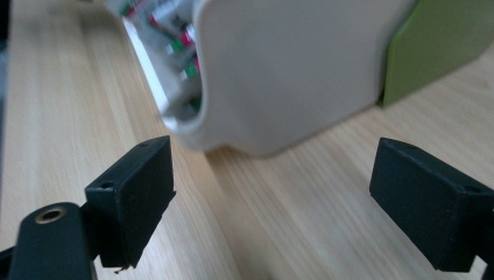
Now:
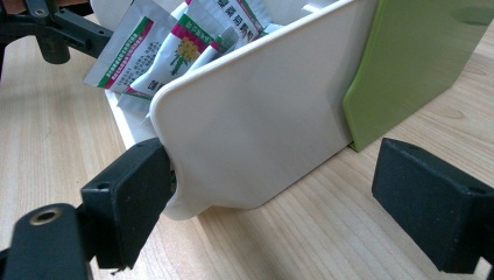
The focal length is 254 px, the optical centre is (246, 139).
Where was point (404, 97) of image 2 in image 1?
[440, 56]
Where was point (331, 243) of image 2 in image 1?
[355, 185]
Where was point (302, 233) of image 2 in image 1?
[327, 175]
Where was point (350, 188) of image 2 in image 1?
[374, 139]
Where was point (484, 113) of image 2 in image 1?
out of view
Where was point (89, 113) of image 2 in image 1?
[109, 49]
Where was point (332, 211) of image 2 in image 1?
[357, 158]
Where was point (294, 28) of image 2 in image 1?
out of view
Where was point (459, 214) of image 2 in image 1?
on the gripper
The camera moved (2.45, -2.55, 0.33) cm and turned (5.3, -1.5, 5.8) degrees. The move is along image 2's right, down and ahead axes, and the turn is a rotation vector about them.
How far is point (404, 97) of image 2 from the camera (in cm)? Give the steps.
Same point in image 1: (440, 56)
Lens distortion: small
Corrected for the turn = (440, 56) rotated by (-5.3, 1.5, -5.8) degrees = (437, 61)
Shift in y = 61 − 97 = -36 px
Pixels from centre = 61 − 139 = -78 px
Depth = (focal length × move down − pixels from centre × move ahead) ÷ shift = (254 × (-2.55) − (-78) × 0.33) ÷ (-36) = (-647.7 − (-25.74)) ÷ (-36) = -621.96 ÷ (-36) = 17.3 cm
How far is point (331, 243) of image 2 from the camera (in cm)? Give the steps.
Same point in image 1: (355, 185)
Lens distortion: small
Corrected for the turn = (355, 185) rotated by (-5.3, 1.5, -5.8) degrees = (371, 198)
Shift in y = 198 − 243 = -45 px
Pixels from centre = 198 − 139 = 59 px
Depth = (focal length × move down − pixels from centre × move ahead) ÷ shift = (254 × (-2.55) − 59 × 0.33) ÷ (-45) = (-647.7 − 19.47) ÷ (-45) = -667.17 ÷ (-45) = 14.8 cm
